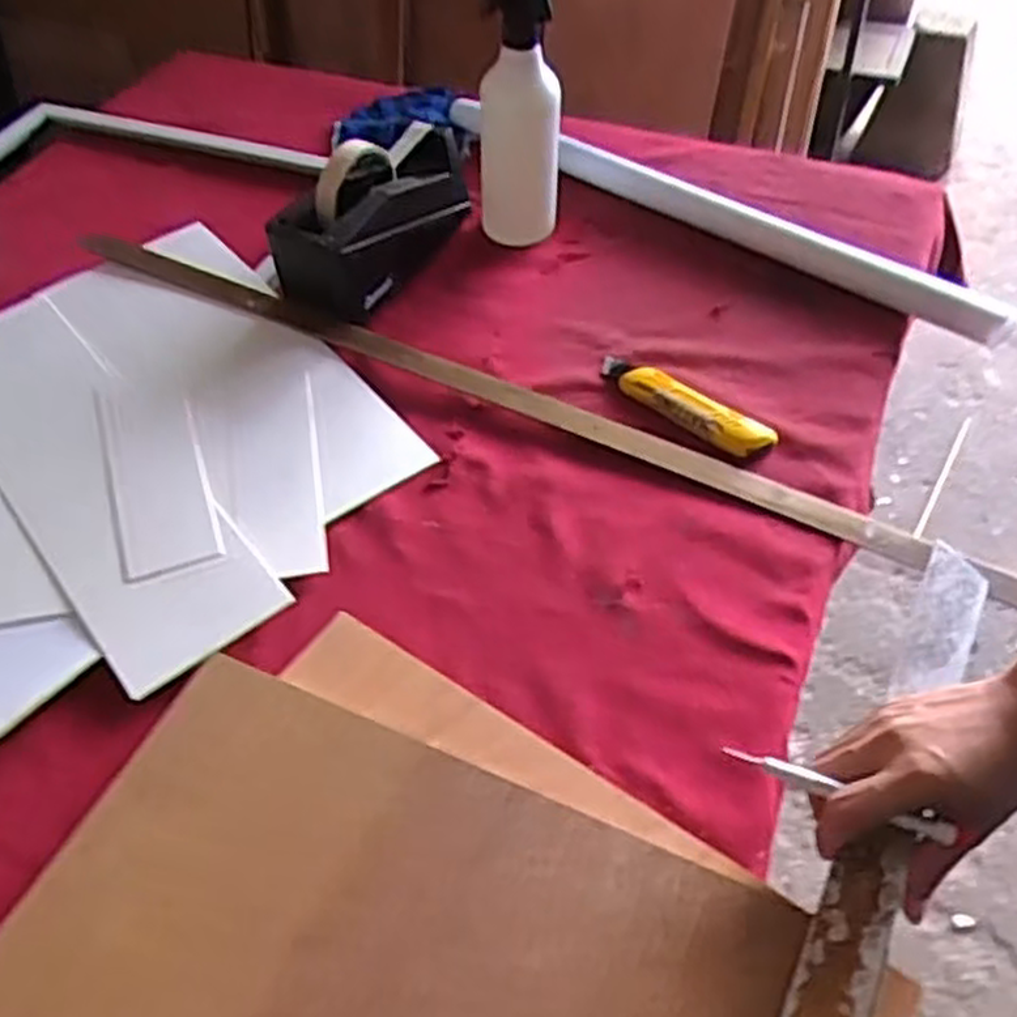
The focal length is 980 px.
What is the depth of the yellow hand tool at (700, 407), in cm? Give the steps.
Edge pixels: (601, 364), (767, 450)
True size across the line of sight ≈ 14.4 cm
Apparent size = √((767 − 601)² + (450 − 364)²) = 187 px
Distance = focal length × true size ÷ apparent size = 980 × 14.4 ÷ 187 = 75.5 cm
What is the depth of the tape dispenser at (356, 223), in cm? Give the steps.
Edge pixels: (451, 129), (288, 298)
True size across the line of sight ≈ 20.3 cm
Apparent size = √((451 − 288)² + (298 − 129)²) = 235 px
Distance = focal length × true size ÷ apparent size = 980 × 20.3 ÷ 235 = 84.7 cm
